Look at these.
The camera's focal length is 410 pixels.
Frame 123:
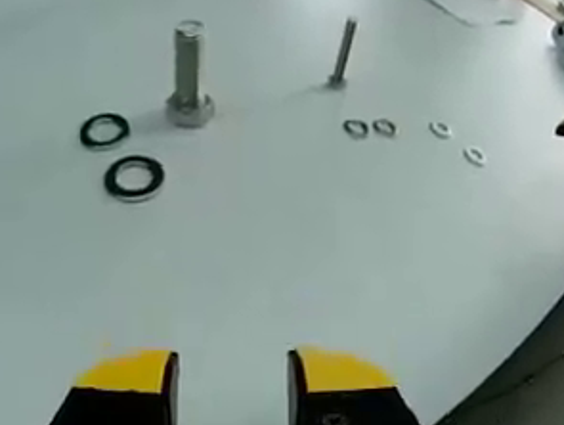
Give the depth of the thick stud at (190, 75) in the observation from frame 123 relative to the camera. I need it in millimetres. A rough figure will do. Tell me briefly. About 240 millimetres from the camera.
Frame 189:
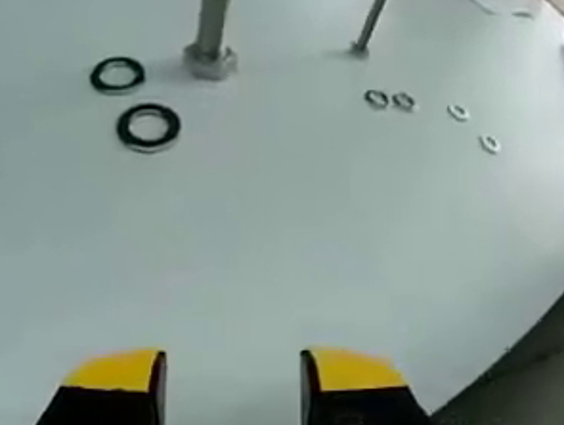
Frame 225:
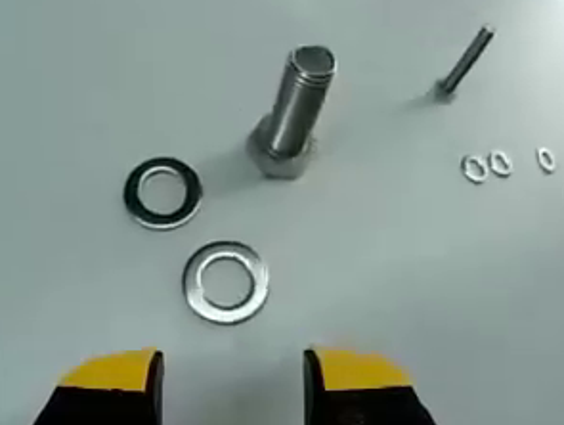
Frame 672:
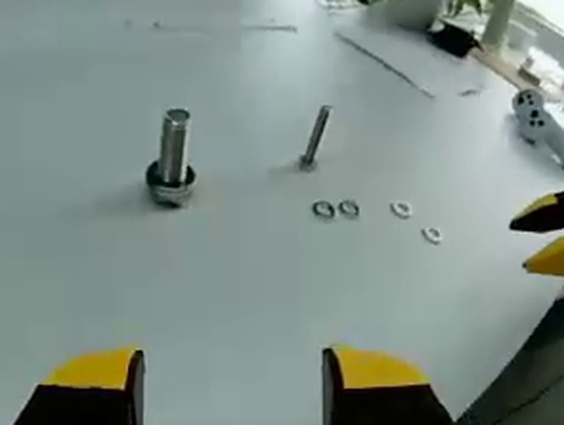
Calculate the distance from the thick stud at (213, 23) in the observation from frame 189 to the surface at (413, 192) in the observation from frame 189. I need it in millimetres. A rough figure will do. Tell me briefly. It's about 158 millimetres.
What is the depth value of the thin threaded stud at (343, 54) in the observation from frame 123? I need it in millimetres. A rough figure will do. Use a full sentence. The camera is 303 millimetres from the thin threaded stud at (343, 54) in the observation from frame 123.
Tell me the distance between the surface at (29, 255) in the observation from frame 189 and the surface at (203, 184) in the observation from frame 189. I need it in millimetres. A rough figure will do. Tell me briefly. Best guess: 93 millimetres.
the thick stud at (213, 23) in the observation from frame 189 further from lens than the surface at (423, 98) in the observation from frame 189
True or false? False
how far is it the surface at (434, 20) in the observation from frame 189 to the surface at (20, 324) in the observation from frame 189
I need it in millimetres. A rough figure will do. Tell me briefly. Estimated: 470 millimetres.
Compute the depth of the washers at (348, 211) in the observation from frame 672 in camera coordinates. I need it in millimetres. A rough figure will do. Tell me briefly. Maybe 333 millimetres.
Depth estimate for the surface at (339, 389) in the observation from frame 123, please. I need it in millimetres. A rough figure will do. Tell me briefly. 85 millimetres or so.
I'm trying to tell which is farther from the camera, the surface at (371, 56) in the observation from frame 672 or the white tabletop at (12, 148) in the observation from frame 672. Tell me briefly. Probably the surface at (371, 56) in the observation from frame 672.
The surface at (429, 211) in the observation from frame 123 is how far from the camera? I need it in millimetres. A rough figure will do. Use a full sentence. The surface at (429, 211) in the observation from frame 123 sits about 251 millimetres away.
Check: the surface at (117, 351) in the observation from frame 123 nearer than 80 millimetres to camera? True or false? False
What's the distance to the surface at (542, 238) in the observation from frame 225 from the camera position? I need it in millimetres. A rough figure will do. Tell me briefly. About 220 millimetres.
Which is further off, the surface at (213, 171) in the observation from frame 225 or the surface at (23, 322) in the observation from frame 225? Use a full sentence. The surface at (213, 171) in the observation from frame 225 is more distant.
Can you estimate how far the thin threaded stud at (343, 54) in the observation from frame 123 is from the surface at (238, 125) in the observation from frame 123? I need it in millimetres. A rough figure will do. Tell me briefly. That's roughly 107 millimetres.
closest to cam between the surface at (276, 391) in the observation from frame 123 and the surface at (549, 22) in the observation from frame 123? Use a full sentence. The surface at (276, 391) in the observation from frame 123 is in front.
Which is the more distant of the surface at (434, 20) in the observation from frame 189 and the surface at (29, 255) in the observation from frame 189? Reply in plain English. The surface at (434, 20) in the observation from frame 189, by depth.
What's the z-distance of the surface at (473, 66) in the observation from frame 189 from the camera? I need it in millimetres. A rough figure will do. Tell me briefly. I'd say 363 millimetres.
